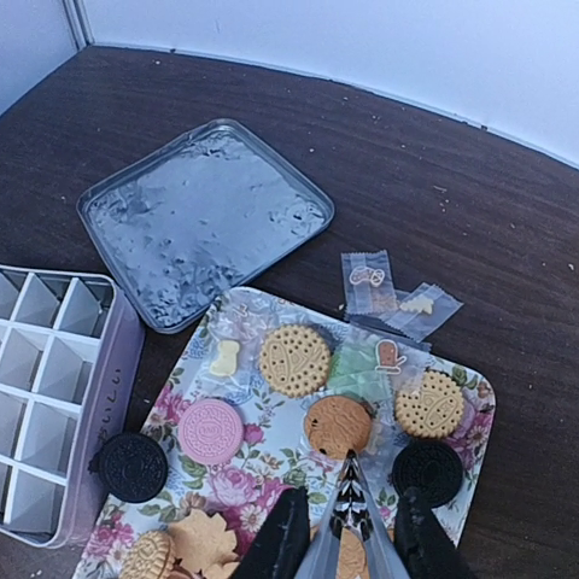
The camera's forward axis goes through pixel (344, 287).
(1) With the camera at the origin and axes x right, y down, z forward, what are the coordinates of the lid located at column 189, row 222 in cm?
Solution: (-13.6, -5.6, 33.9)
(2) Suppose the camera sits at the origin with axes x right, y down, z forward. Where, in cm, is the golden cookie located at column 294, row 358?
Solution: (-3.3, 4.7, 26.3)
